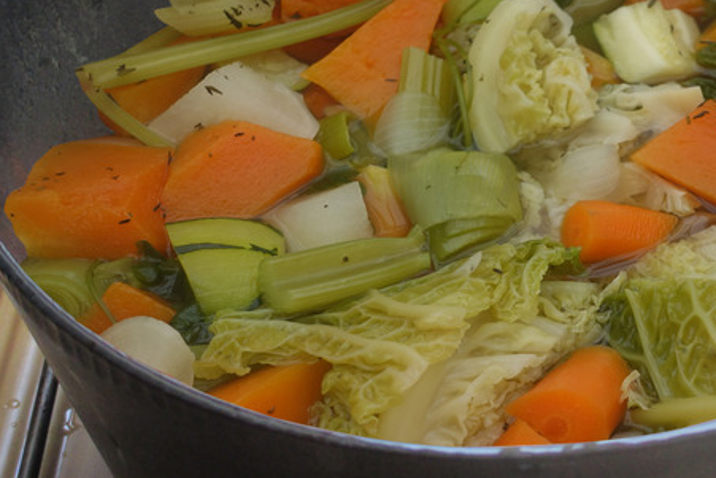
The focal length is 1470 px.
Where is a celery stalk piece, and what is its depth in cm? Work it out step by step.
Location: (224, 48)
Opposite edges: (88, 80), (386, 3)
Span in the image = √((386 - 88)² + (80 - 3)²) = 308 px
Real span ≈ 7.8 cm
Distance = focal length × real span / span in the image = 1470 × 7.8 / 308 = 37.2 cm
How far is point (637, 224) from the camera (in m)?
0.344
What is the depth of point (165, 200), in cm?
34.9
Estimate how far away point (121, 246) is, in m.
0.341
